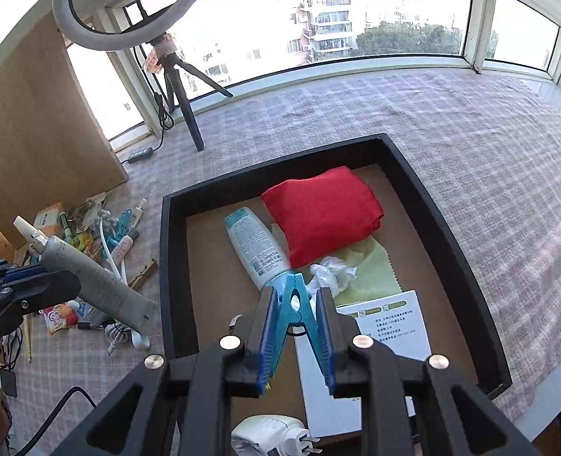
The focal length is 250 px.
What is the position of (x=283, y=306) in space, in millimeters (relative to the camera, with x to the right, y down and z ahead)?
(1, 33, 104)

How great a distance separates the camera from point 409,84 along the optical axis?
0.441 metres

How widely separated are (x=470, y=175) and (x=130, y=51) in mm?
626

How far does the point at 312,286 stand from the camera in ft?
0.759

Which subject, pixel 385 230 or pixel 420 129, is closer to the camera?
pixel 385 230

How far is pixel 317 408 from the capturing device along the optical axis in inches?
6.78

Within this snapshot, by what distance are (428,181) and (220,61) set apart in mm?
466

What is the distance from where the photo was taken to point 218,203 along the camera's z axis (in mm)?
341

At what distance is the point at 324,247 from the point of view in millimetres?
254

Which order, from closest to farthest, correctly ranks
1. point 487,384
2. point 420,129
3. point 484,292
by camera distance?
point 487,384 < point 484,292 < point 420,129

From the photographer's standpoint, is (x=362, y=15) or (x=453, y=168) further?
(x=362, y=15)

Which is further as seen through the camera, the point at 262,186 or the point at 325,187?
the point at 262,186

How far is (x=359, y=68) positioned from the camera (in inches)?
18.82

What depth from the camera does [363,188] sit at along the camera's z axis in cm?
27.7

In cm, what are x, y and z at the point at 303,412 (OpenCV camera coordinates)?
(2.0, 17.9, 19.9)

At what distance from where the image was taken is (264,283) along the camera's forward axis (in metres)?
0.251

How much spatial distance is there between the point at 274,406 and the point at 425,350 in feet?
0.502

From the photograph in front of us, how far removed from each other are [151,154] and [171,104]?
11.6 centimetres

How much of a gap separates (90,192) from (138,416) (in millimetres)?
544

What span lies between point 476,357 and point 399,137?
1.108ft

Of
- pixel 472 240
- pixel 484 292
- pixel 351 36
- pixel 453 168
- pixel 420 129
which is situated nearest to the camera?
pixel 484 292

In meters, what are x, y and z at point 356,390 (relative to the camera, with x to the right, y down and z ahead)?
(0.022, 0.049, 0.063)

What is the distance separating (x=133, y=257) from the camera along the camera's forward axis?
0.336m
